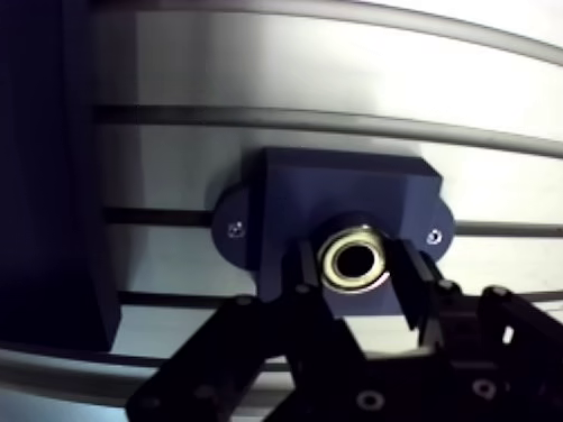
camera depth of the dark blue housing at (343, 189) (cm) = 17.2
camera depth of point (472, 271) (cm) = 22.8
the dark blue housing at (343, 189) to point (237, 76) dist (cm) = 6.3
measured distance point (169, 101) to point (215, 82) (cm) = 2.1
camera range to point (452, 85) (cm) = 17.9
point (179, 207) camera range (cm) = 19.7
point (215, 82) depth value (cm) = 17.3
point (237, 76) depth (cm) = 17.2
